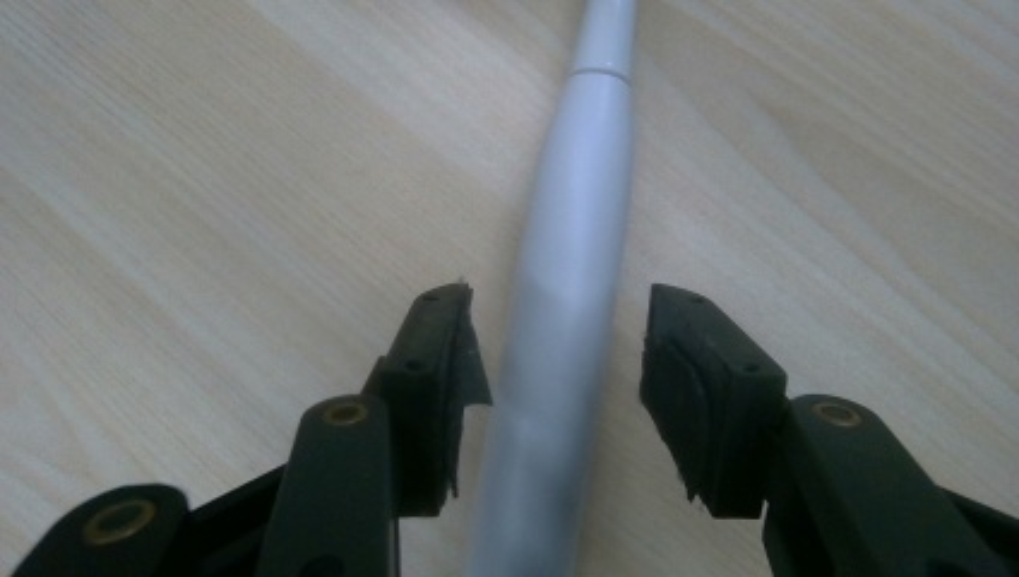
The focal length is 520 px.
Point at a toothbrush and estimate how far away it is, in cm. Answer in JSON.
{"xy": [570, 248], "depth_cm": 12.8}
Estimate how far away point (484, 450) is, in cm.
13.0
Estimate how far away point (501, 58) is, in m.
0.149
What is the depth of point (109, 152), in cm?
15.3
